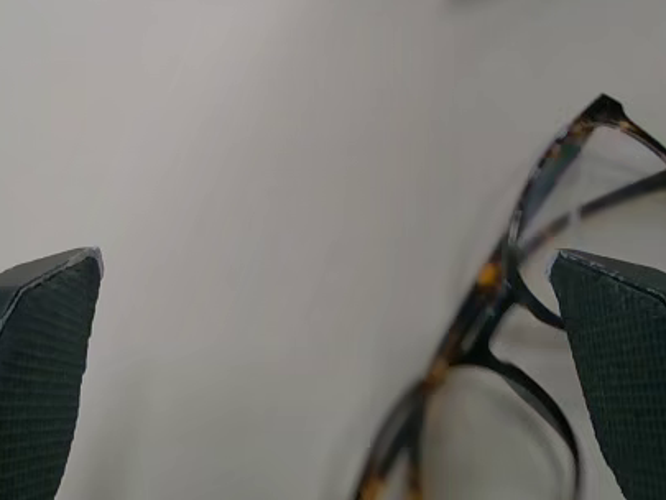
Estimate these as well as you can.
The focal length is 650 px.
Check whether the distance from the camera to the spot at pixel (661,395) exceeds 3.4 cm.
Yes
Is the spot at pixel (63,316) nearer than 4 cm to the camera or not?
No
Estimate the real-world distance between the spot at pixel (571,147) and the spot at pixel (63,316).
~13.5 cm
